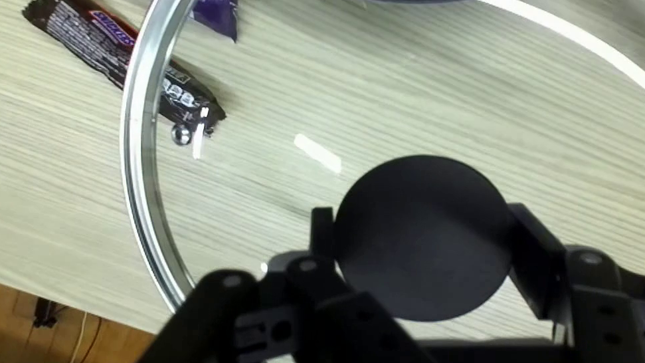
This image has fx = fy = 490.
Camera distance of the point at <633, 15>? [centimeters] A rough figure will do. About 33 cm.
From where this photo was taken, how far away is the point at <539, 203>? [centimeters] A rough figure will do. About 37 cm.
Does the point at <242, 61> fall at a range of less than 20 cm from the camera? No.
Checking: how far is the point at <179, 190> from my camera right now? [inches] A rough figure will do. About 15 in.
